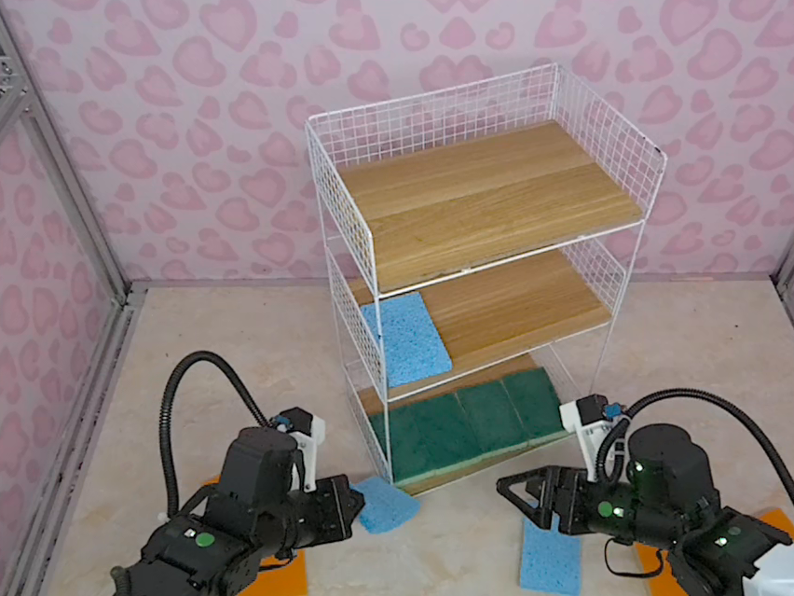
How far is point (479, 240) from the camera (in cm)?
69.2
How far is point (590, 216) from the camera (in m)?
0.717
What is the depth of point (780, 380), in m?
1.098
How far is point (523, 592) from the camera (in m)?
0.882
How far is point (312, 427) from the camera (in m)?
0.770
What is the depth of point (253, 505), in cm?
62.2
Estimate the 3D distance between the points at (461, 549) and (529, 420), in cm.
21.4
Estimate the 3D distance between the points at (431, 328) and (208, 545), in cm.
35.5
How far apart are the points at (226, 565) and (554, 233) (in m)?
0.435
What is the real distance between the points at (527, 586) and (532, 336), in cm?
31.8
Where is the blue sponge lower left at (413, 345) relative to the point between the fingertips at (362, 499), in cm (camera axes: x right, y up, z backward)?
6.1, 18.1, 1.8
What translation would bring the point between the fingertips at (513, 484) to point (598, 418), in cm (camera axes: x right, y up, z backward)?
8.2, 8.4, 6.5
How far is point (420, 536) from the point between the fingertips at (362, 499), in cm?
15.3
